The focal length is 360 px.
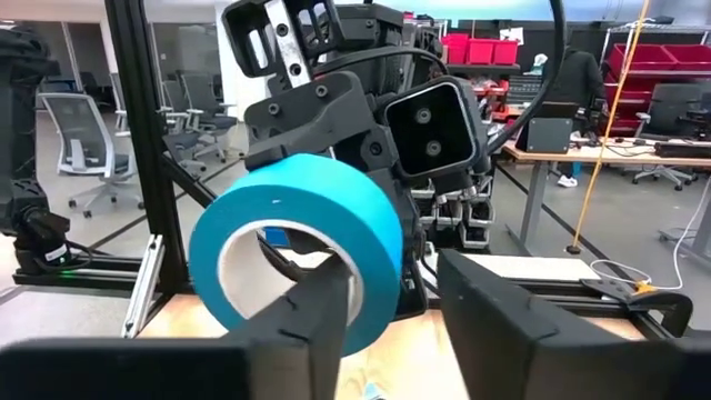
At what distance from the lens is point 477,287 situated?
0.079 metres

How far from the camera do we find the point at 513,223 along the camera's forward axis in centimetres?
274.1

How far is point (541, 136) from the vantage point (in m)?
1.939

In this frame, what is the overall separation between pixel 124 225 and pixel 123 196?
1.866 ft

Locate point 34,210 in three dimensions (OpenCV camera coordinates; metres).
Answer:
(-0.514, 0.012, 0.570)

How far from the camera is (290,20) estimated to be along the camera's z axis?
0.180 m

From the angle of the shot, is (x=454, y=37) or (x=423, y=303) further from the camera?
(x=454, y=37)

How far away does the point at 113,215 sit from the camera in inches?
117.98

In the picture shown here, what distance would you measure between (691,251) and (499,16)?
3.061 meters

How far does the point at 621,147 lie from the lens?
2.125 metres

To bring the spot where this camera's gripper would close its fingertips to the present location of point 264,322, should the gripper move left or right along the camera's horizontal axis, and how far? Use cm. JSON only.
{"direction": "left", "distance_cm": 2.7}

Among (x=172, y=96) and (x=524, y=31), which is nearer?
(x=524, y=31)

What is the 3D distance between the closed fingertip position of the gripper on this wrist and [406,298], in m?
0.099

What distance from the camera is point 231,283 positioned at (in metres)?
0.109

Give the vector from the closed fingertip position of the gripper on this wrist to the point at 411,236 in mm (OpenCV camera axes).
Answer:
(19, -1, 85)

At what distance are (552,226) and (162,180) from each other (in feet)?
9.565

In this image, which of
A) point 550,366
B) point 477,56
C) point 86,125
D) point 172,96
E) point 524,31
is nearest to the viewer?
point 550,366

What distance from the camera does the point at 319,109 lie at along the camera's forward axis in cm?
17.0

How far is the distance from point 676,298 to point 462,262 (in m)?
0.632

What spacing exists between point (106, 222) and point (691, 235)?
14.251 feet

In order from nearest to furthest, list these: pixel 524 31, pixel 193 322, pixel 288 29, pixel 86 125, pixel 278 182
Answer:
pixel 278 182, pixel 288 29, pixel 193 322, pixel 86 125, pixel 524 31

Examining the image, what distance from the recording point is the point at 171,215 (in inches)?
21.64

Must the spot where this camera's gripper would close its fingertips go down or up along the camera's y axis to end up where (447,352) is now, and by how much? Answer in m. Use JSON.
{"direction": "down", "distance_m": 0.180}

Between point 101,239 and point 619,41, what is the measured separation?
17.217ft

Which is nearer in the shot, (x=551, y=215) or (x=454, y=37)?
(x=454, y=37)

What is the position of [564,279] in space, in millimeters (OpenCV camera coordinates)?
(358, 132, 617)

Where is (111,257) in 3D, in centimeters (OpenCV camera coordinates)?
(-45.2, 10.0, 65.9)
